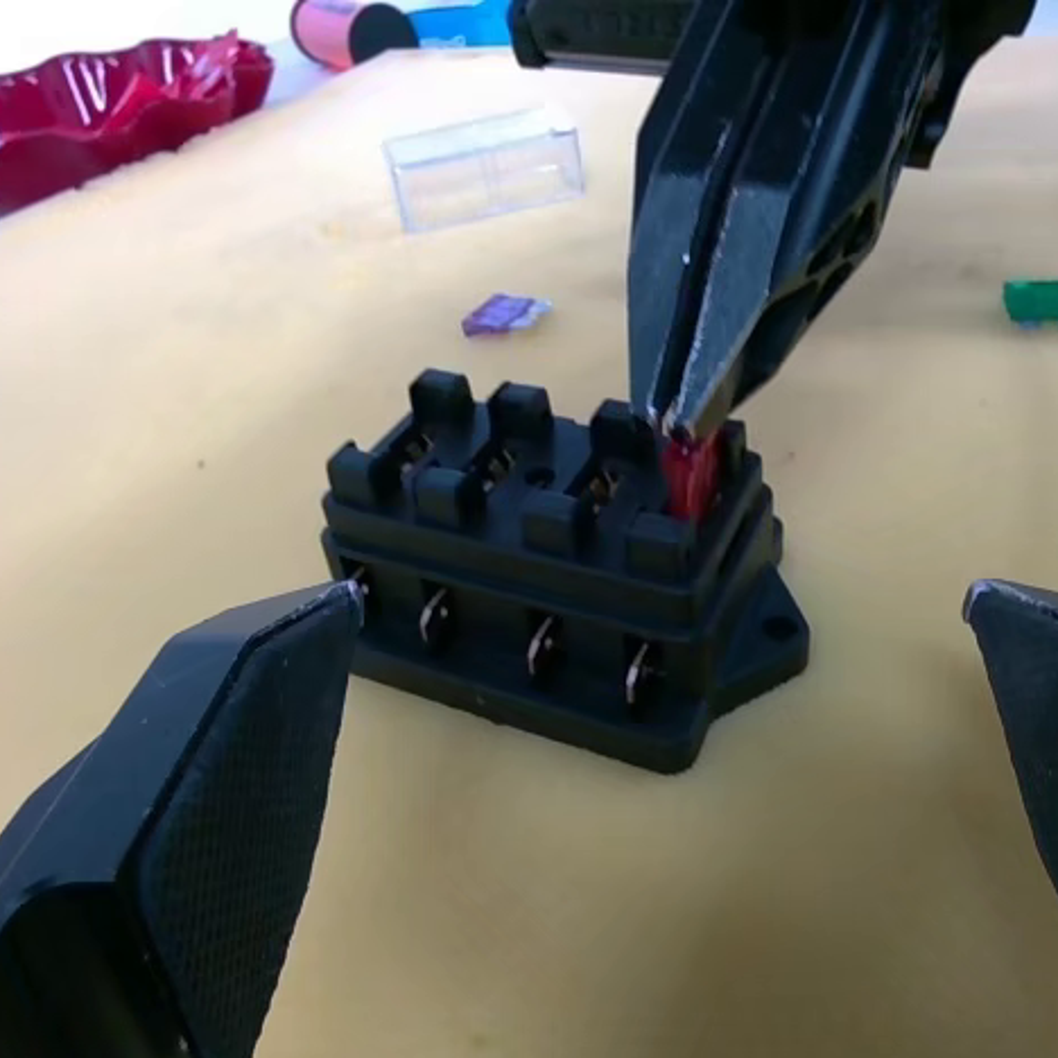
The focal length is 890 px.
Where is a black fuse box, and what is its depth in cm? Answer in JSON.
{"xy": [539, 593], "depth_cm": 12.7}
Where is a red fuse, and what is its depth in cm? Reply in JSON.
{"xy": [688, 462], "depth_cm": 11.9}
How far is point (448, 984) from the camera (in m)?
0.103
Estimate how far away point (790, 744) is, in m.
0.124
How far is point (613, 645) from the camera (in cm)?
12.5
